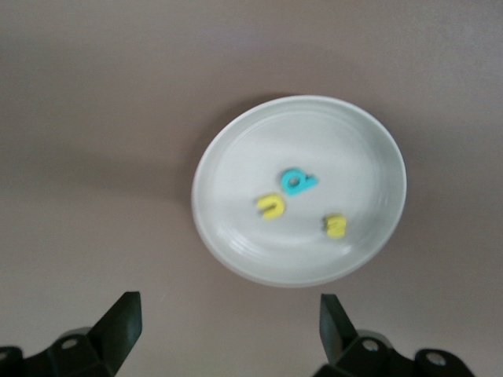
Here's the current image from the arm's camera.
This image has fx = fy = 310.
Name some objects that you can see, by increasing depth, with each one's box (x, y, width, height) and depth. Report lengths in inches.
- blue plastic letter: [281, 168, 37, 28], 11.7 in
- yellow plastic letter: [256, 193, 29, 27], 12.1 in
- yellow plastic letter: [325, 214, 22, 24], 12.3 in
- white plate: [192, 96, 214, 191], 12.7 in

